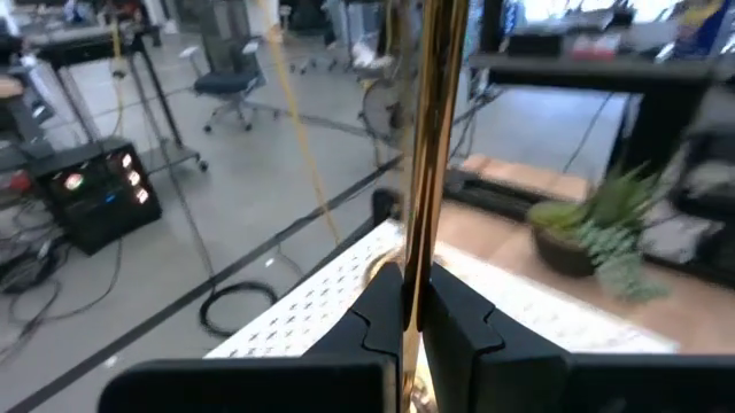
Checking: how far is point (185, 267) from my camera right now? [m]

1.817m

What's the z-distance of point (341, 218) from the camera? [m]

2.081m

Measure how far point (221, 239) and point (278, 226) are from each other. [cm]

31.0cm

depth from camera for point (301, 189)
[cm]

238.7cm

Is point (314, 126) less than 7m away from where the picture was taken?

yes

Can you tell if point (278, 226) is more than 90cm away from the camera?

yes

